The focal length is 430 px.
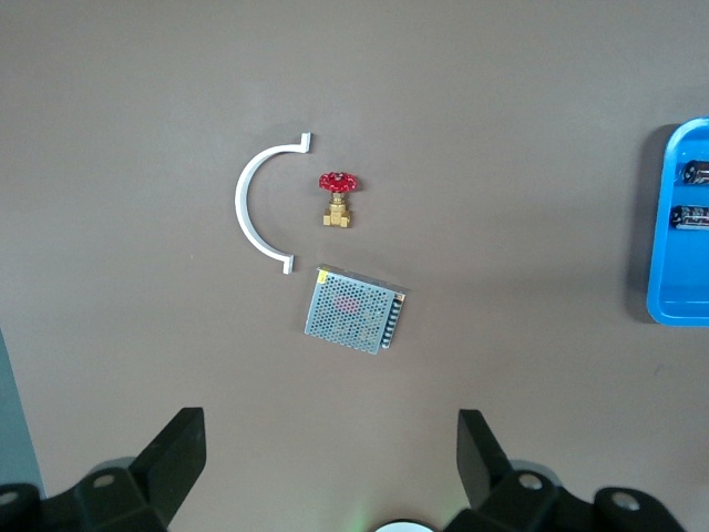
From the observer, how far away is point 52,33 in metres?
0.608

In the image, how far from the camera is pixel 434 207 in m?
0.599

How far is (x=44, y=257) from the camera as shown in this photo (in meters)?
0.689

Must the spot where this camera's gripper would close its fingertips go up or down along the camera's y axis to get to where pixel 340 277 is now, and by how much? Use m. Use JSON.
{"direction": "up", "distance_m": 0.053}

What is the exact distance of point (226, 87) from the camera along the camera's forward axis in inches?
23.50

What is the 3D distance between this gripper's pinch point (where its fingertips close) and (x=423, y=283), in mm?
474

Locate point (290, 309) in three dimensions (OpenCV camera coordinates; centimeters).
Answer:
(-10.3, 6.0, 65.9)

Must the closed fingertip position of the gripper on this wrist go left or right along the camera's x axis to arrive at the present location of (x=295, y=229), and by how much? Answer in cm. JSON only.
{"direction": "left", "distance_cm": 8.2}

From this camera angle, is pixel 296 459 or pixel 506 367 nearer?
pixel 506 367

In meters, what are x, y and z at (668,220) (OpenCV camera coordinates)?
(0.390, -0.064, 0.535)

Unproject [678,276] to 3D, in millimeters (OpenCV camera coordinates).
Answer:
(436, 8, 579)

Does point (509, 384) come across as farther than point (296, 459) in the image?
No

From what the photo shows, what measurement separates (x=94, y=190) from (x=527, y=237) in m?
0.646

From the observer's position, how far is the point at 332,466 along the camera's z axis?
710 mm

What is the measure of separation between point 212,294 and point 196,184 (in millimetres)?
168

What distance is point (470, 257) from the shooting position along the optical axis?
1.995 feet

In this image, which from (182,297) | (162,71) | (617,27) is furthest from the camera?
(182,297)

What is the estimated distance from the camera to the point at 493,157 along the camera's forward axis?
1.888 ft

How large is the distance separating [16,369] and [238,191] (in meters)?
0.532

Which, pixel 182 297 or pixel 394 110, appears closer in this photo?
pixel 394 110

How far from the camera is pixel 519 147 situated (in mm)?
569

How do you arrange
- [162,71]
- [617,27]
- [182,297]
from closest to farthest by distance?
1. [617,27]
2. [162,71]
3. [182,297]

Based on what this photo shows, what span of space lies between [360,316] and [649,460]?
1.610ft

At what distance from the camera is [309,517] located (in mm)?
737

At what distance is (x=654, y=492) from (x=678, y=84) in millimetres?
587

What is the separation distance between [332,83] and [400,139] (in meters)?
0.118

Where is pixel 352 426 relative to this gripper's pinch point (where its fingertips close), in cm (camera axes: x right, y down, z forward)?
(0.2, 18.8, 52.5)
